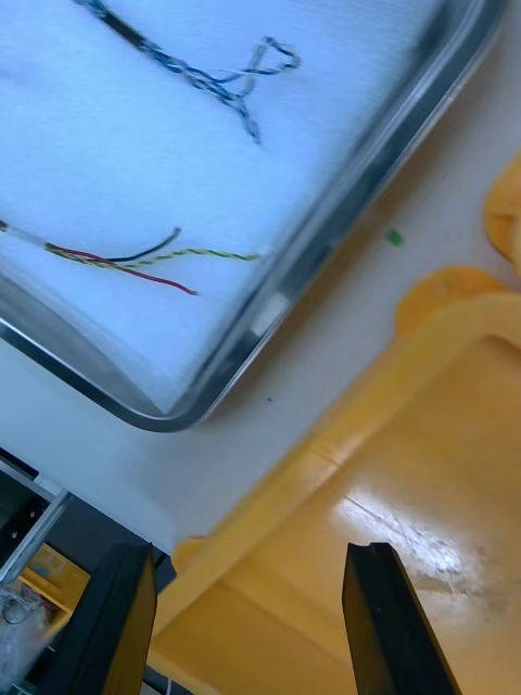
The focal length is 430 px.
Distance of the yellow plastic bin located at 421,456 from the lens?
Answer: The yellow plastic bin located at 421,456 sits about 238mm away.
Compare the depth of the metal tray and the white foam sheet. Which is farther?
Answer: The white foam sheet is further away.
